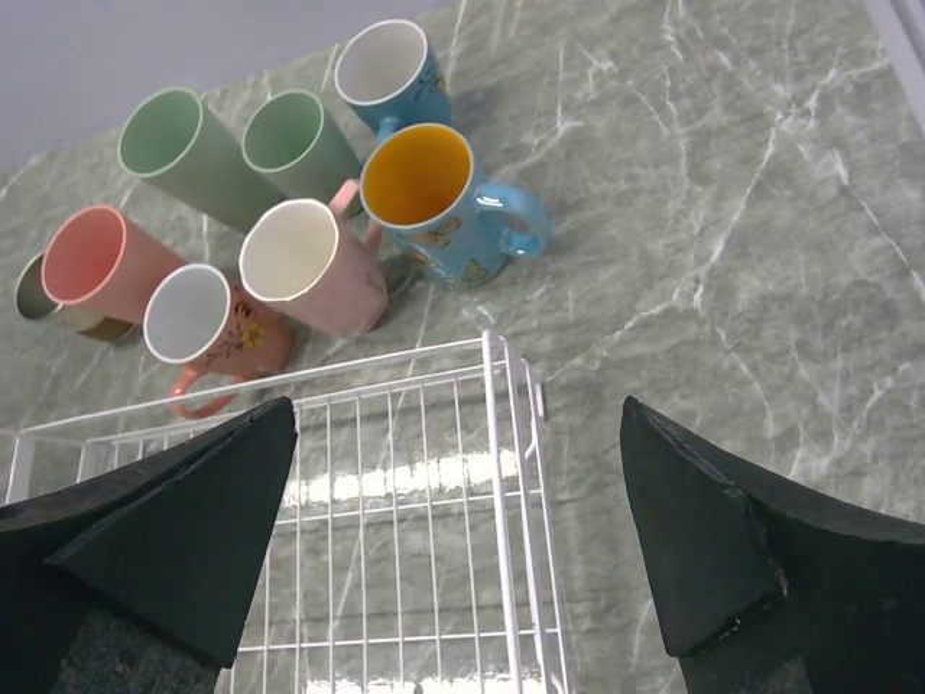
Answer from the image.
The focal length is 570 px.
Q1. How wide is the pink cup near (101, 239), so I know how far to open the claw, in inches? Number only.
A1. 3.8

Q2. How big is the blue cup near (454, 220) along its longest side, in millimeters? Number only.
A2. 131

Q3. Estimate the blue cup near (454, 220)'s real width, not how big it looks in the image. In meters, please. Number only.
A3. 0.080

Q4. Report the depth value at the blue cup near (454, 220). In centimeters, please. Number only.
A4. 38.7

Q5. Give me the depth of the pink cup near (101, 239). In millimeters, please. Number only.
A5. 488

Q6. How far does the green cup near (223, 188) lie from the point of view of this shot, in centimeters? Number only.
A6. 50.3

